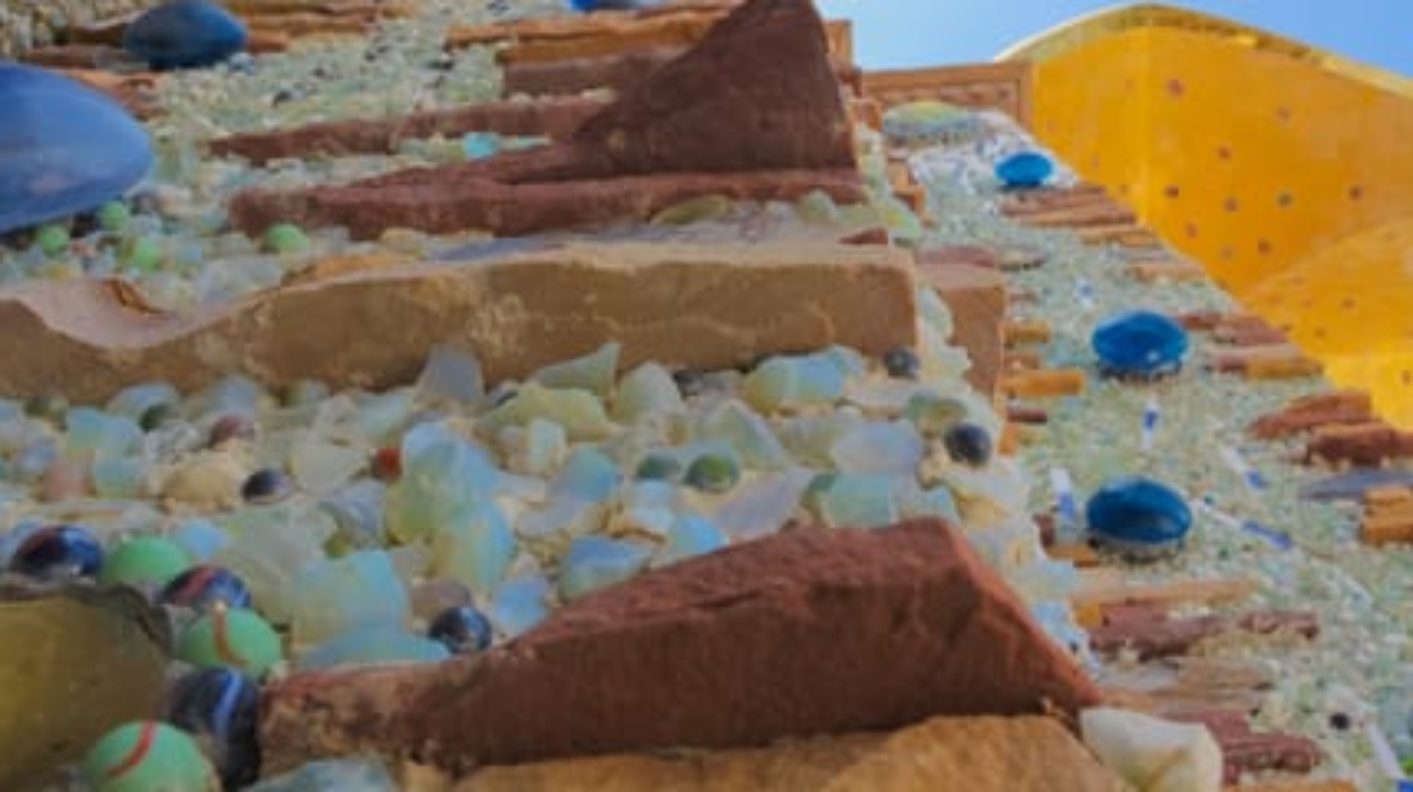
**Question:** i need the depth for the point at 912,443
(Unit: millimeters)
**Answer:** About 419 millimeters

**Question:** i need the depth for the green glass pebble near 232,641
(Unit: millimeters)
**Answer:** About 376 millimeters

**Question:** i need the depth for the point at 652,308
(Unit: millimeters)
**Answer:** About 459 millimeters

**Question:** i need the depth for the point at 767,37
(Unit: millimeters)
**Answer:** About 564 millimeters

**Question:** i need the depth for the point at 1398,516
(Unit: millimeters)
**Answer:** About 824 millimeters

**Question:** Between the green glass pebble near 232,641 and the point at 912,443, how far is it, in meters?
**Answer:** About 0.112 meters

